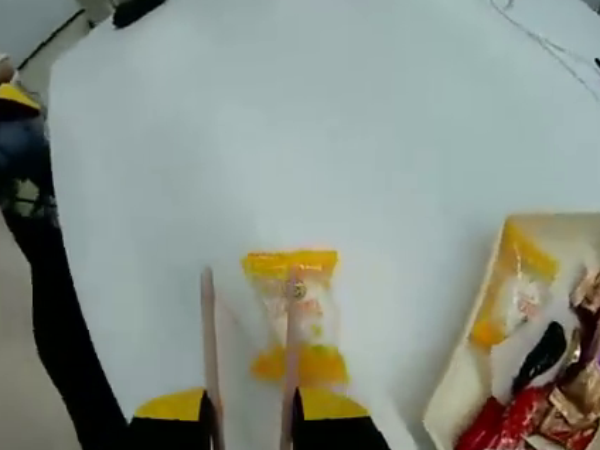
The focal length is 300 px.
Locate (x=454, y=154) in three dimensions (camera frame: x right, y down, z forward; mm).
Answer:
(111, -51, 189)

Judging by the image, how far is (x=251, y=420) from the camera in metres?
0.146

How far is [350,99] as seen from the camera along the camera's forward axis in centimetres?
21.5

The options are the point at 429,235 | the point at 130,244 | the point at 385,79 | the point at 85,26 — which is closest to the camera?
the point at 429,235

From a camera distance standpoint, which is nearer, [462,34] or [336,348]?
[336,348]

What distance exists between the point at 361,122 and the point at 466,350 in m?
0.164

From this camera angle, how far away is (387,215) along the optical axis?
18.0 cm

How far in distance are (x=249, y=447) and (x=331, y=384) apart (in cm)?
6.5

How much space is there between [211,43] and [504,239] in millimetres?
316

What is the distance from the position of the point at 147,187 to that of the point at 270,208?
0.104m

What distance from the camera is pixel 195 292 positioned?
0.178 meters

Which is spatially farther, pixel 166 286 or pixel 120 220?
pixel 120 220

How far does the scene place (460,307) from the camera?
15.5 centimetres

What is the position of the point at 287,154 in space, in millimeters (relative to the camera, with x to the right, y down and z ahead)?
(-7, -49, 204)

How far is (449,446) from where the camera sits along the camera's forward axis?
0.117 m

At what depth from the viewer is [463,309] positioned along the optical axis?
6.10 inches

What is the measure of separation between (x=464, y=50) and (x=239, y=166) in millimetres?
250

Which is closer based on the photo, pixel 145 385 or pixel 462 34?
pixel 145 385

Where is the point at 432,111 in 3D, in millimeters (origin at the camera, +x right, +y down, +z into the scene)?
(104, -88, 204)

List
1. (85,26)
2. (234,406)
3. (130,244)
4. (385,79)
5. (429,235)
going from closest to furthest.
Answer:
1. (234,406)
2. (429,235)
3. (130,244)
4. (385,79)
5. (85,26)

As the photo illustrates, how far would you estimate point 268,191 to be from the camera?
0.196 m

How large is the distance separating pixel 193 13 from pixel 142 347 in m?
0.398

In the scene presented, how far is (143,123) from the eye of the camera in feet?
0.789
